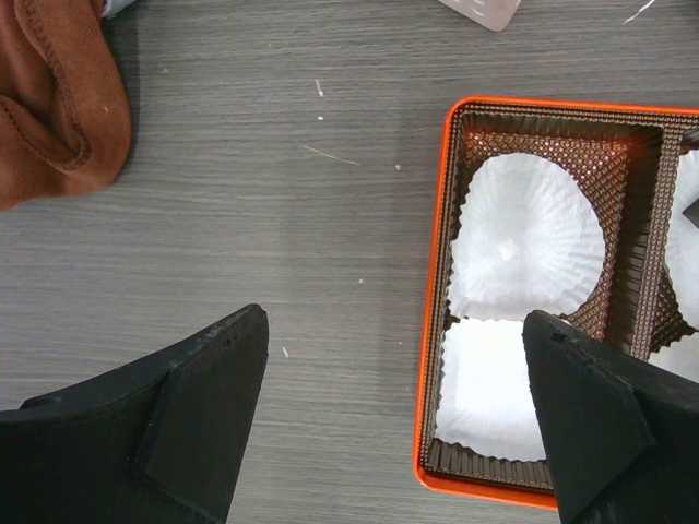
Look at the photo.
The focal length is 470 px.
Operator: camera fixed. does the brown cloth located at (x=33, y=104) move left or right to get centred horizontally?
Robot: right
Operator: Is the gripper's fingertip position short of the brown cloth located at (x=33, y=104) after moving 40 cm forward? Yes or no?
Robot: no
